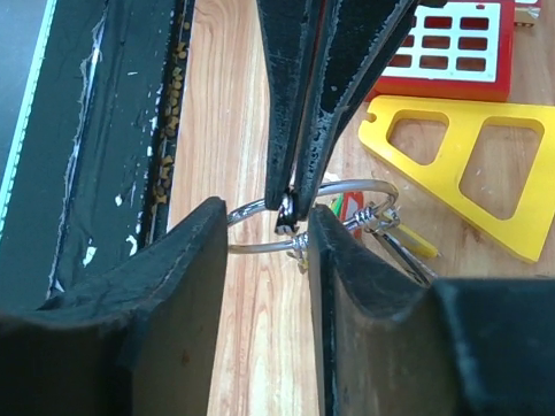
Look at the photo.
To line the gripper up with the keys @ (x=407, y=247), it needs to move 0.081 m right.
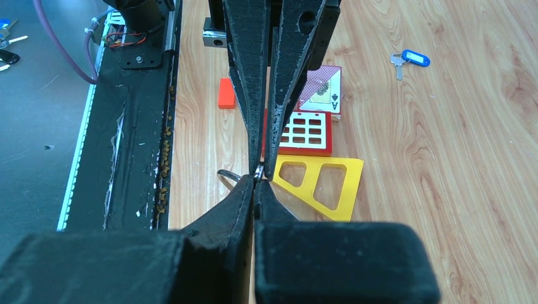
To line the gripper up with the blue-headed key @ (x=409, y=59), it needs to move 0.243 m right.
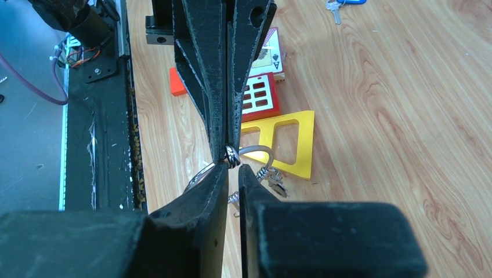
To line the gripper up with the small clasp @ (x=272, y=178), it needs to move 0.044 m right.
